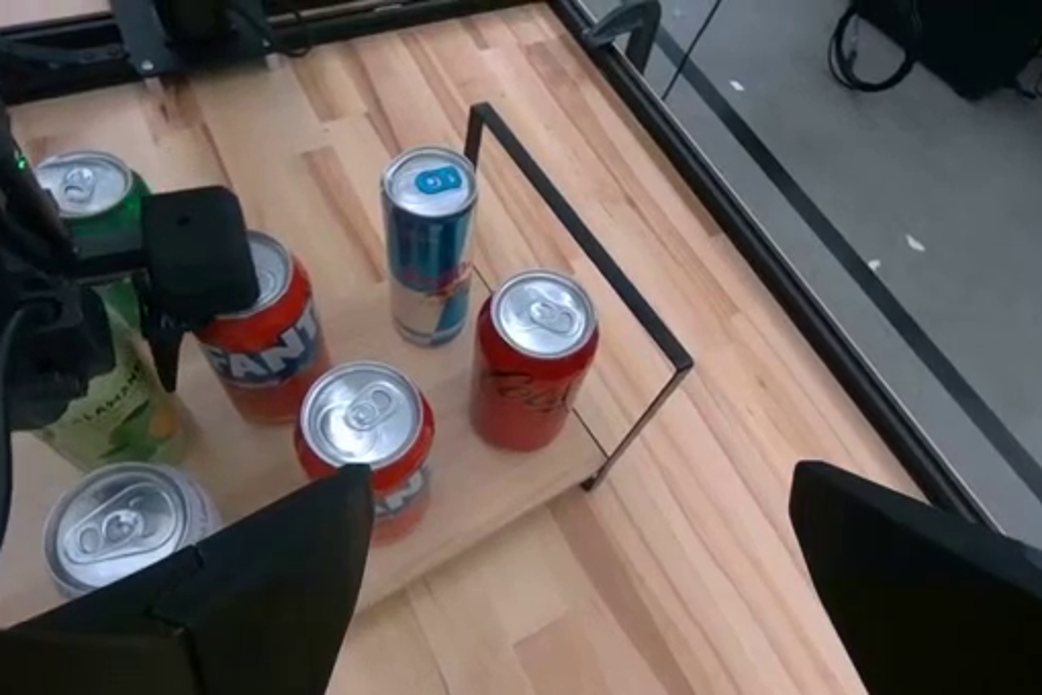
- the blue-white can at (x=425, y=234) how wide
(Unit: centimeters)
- ~4.8 cm
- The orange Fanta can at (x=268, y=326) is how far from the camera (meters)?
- ~0.329 m
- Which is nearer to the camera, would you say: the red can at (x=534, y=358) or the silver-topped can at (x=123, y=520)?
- the silver-topped can
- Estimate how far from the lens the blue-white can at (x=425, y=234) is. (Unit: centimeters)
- ~36.3 cm
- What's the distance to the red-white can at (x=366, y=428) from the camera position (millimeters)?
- ~301 mm
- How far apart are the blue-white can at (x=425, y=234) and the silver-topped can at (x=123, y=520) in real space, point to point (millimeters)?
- ~198 mm
